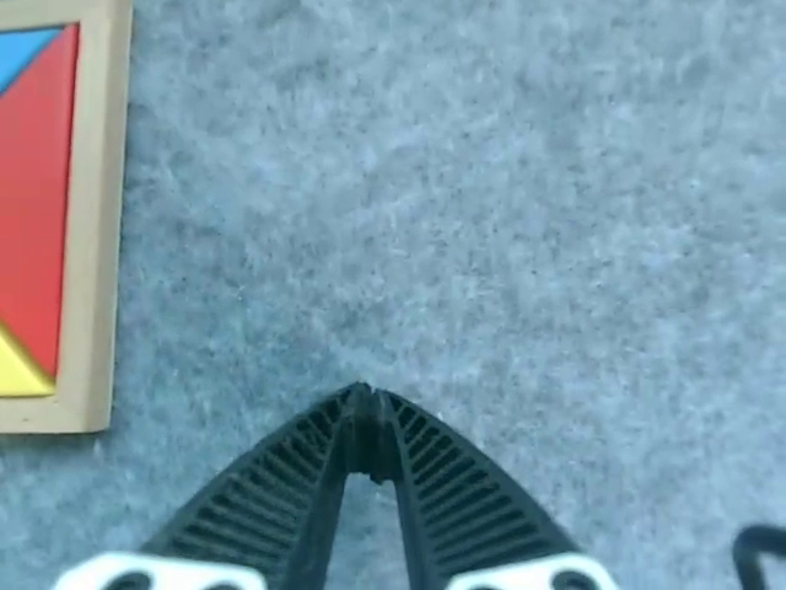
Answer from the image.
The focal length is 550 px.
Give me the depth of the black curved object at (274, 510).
89 mm.
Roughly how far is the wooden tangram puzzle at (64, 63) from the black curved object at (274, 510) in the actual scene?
134 mm.
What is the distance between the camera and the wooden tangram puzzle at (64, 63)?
149 mm.
